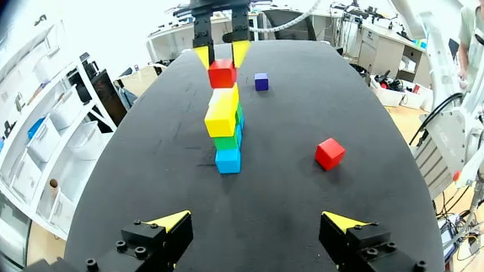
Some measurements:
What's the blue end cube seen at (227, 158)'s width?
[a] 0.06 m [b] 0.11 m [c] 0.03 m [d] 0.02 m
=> c
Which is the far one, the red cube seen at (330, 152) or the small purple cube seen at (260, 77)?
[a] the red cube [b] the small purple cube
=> b
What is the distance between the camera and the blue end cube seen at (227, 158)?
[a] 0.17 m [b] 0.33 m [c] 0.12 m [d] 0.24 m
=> d
